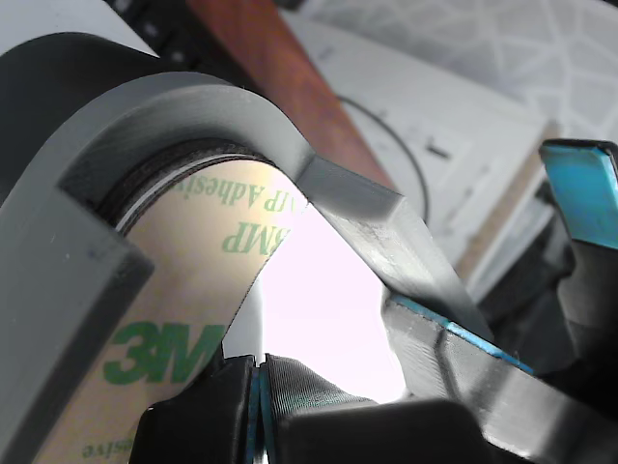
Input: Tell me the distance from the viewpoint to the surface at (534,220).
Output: 2.19 m
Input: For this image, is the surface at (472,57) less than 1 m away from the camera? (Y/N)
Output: N
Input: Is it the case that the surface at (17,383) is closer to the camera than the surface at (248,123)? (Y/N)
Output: Y
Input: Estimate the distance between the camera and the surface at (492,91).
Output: 2.03 m
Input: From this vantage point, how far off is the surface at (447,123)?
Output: 1.99 m
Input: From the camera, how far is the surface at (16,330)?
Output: 0.08 m
